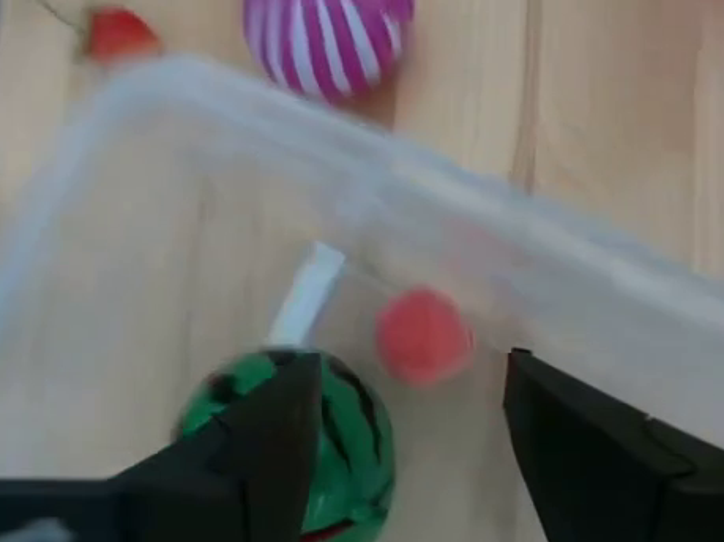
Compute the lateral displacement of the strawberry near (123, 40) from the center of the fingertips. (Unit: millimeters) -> Left by 98 millimeters.
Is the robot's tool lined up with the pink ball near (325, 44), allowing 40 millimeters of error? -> No.
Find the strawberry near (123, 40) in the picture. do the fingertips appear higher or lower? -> Lower.
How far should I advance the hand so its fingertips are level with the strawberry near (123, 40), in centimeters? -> 11.1 centimeters.
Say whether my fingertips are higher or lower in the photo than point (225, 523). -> Higher.
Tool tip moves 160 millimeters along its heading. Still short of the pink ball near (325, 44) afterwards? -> No.
